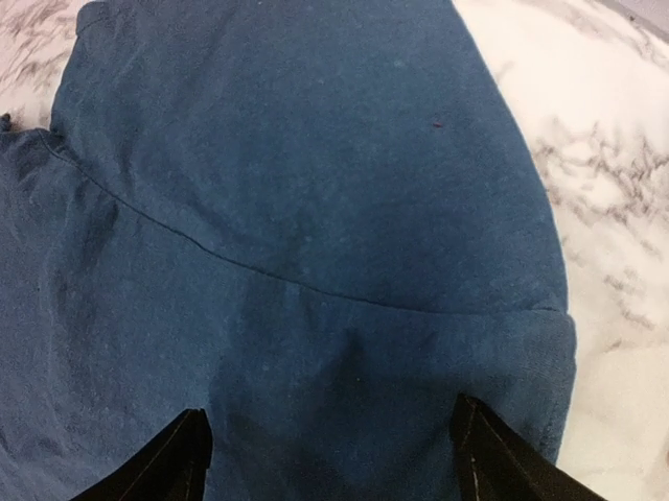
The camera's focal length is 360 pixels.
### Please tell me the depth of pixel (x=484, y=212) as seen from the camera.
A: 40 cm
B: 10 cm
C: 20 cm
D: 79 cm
B

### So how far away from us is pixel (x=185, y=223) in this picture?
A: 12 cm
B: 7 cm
A

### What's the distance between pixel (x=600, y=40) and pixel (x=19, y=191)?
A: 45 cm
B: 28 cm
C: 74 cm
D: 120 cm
B

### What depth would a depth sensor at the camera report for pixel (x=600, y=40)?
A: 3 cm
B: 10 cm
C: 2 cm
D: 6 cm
B

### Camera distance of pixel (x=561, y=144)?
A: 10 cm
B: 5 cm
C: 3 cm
A

